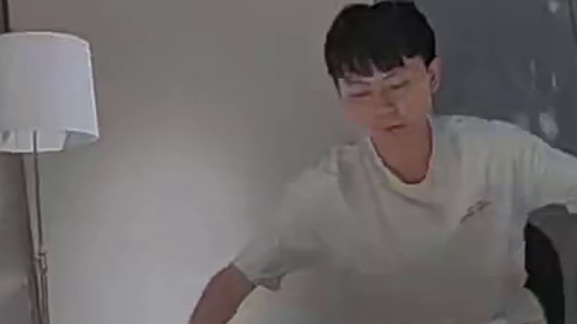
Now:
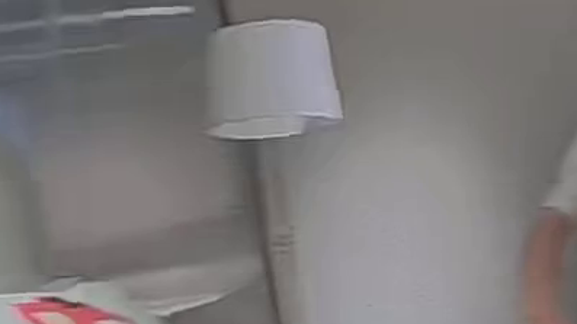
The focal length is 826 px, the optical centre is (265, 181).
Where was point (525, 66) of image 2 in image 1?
[301, 94]
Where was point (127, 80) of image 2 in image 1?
out of view
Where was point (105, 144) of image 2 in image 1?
out of view
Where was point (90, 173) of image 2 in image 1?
out of view
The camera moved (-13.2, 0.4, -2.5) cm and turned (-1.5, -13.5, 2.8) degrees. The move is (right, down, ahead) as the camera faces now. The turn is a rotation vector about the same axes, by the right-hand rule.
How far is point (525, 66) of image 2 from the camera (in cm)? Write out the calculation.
In image 1: (301, 94)
Lens distortion: too large to triangulate
Estimated depth ≈ 278.6 cm
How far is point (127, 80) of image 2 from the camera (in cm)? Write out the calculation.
In image 1: out of view, so can't triangulate
Estimated depth ≈ 235.4 cm
